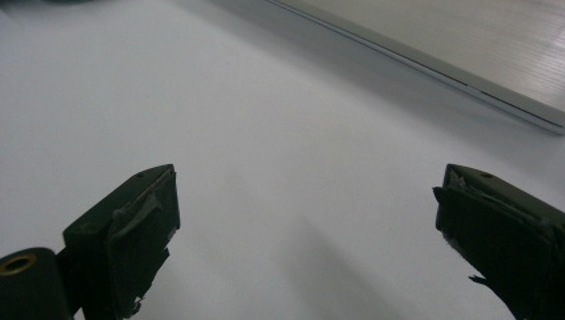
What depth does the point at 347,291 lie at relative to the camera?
0.444 ft

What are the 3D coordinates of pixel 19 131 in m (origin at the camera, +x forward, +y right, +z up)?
(0.205, -0.188, 0.020)

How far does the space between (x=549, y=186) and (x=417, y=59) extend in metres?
0.118

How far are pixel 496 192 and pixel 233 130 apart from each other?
15.6 cm

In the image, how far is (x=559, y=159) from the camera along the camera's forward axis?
0.173 meters

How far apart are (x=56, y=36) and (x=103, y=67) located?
8.1 cm

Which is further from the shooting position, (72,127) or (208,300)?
(72,127)

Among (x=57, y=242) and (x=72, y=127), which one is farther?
(x=72, y=127)

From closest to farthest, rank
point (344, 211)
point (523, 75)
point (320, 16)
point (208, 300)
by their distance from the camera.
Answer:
1. point (208, 300)
2. point (344, 211)
3. point (523, 75)
4. point (320, 16)

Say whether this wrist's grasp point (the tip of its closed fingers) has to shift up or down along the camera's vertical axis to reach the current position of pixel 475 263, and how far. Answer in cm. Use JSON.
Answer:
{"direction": "down", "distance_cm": 2.2}

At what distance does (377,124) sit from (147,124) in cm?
16.1

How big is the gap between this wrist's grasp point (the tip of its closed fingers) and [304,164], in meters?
0.068

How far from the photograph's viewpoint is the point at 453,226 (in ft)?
0.277

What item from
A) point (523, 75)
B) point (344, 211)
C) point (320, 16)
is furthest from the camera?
point (320, 16)

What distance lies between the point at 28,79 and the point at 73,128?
8.4 cm

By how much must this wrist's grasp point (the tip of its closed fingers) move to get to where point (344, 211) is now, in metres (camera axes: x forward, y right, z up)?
(0.047, 0.026, -0.022)

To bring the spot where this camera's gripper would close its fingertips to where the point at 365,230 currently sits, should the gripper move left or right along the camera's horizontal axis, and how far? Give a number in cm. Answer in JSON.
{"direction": "right", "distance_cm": 3.5}

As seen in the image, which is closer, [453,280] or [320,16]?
[453,280]

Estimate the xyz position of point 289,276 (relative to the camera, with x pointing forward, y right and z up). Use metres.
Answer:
(0.140, 0.004, -0.057)

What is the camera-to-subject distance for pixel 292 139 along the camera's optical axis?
192 mm

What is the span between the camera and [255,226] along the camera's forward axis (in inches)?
6.17

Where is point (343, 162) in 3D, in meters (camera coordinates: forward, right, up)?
(0.179, 0.038, -0.001)

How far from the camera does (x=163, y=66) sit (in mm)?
244

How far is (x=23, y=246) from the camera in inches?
6.12

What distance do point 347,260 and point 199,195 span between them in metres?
0.089

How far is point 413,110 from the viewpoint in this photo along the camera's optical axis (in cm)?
20.3

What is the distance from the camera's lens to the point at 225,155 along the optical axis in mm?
186
